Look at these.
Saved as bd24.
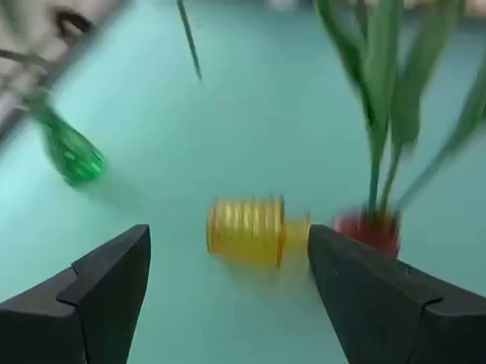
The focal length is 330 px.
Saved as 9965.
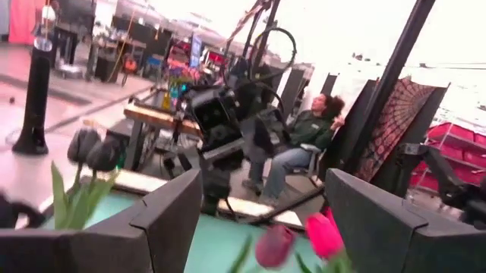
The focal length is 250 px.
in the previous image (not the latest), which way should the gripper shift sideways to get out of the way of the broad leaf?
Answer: left
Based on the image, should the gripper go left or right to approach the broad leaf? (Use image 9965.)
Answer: left
